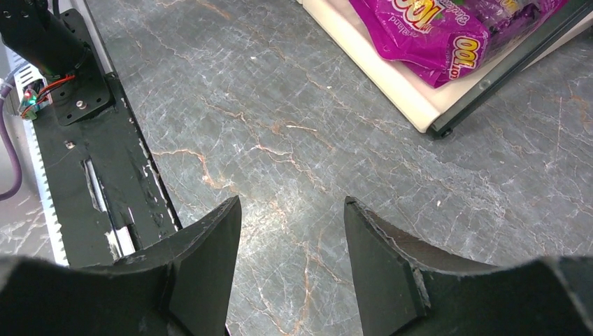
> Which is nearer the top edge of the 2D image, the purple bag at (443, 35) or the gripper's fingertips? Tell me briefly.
The purple bag at (443, 35) is nearer the top of the 2D image than the gripper's fingertips.
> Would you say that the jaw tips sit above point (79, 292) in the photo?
Yes.
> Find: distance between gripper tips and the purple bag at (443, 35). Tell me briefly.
About 0.224 meters straight-line.
